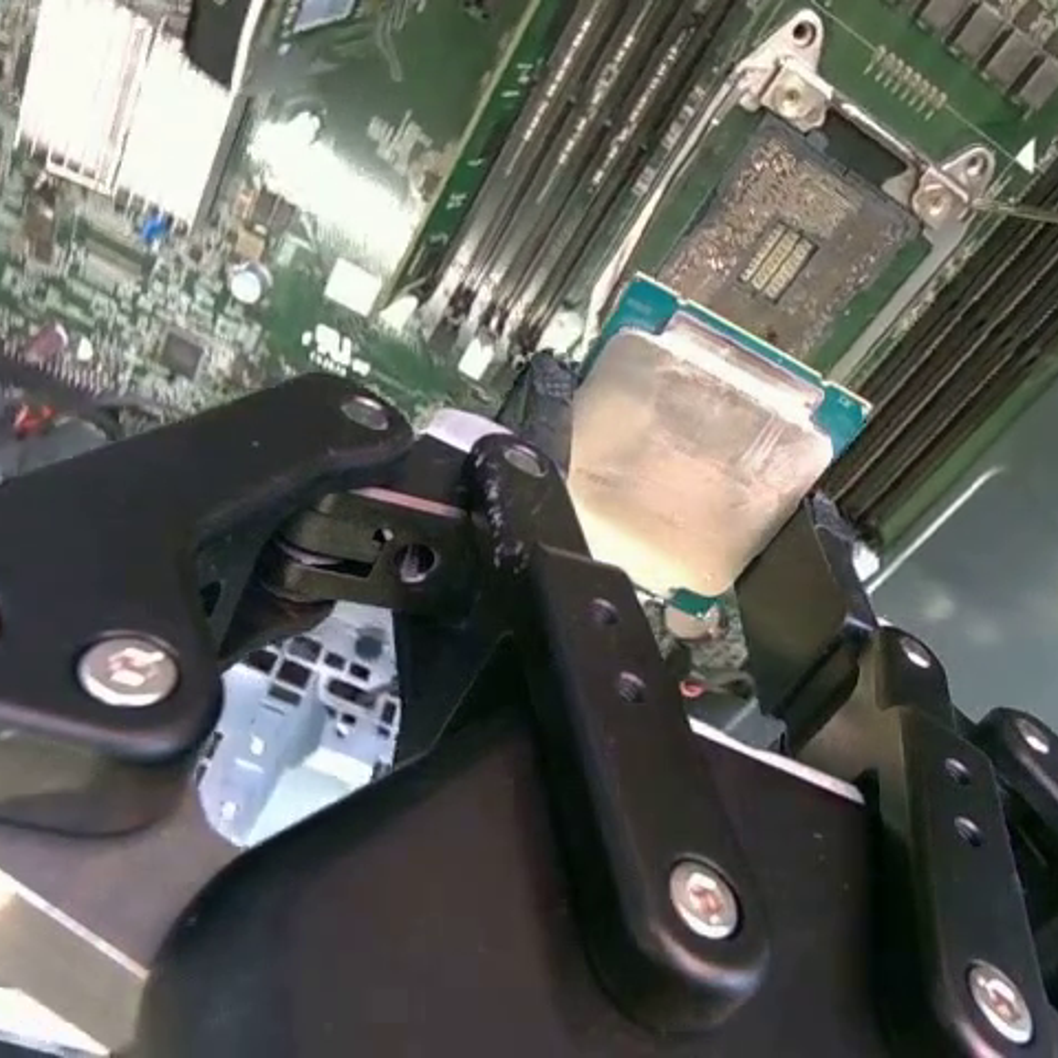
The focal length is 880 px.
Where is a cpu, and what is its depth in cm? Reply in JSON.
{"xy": [697, 452], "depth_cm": 14.4}
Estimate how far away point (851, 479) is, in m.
0.271
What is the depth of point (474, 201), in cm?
22.4
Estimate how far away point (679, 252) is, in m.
0.232
